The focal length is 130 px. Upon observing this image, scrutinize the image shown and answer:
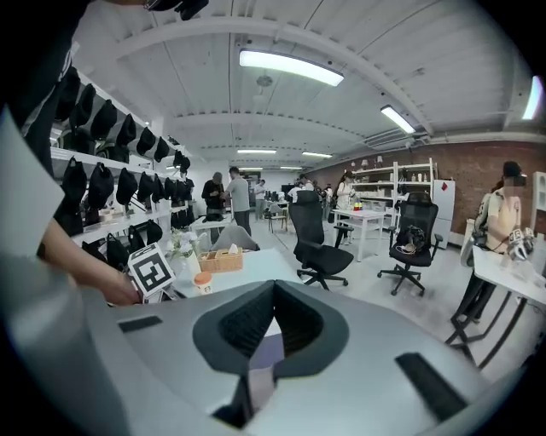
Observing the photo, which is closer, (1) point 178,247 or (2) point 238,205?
(1) point 178,247

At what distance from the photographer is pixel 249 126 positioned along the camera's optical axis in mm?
2915

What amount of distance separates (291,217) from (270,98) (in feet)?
7.472

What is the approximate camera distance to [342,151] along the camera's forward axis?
4.518 metres

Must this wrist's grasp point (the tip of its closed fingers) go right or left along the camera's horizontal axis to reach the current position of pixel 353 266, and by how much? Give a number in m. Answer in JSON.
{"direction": "right", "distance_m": 1.220}

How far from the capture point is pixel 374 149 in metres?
3.474

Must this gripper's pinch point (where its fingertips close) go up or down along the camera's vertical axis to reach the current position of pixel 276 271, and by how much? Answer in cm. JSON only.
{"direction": "down", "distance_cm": 27.8}

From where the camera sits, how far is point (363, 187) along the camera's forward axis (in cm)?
390.9

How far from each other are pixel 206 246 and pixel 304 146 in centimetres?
458.8

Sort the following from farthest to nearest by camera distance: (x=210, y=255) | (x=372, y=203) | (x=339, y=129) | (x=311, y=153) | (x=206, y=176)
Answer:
(x=206, y=176)
(x=311, y=153)
(x=372, y=203)
(x=339, y=129)
(x=210, y=255)

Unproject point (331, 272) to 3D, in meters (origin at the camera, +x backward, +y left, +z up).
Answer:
(-1.063, -0.503, -0.503)

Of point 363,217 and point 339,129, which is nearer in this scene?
point 363,217

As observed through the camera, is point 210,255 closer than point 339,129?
Yes

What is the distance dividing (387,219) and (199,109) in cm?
547.9

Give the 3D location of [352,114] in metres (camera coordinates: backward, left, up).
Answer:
(-2.150, -1.706, 2.296)

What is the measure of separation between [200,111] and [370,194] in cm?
506.2

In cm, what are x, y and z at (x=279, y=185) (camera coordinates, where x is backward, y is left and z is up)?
(-580.3, -16.1, 148.9)

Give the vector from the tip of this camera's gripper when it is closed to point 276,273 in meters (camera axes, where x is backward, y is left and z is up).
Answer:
(-0.628, -0.013, -0.284)

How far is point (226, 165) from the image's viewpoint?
17.358 ft

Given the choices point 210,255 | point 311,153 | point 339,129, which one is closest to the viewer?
point 210,255

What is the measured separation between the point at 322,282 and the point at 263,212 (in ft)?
14.645

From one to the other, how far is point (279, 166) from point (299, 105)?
11.295 feet

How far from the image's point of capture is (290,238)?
322.9 centimetres

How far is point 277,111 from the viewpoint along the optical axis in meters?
2.332

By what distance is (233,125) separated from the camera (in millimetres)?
2759

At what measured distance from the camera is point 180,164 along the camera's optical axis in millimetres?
1472

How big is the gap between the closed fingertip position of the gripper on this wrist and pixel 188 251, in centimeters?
68.6
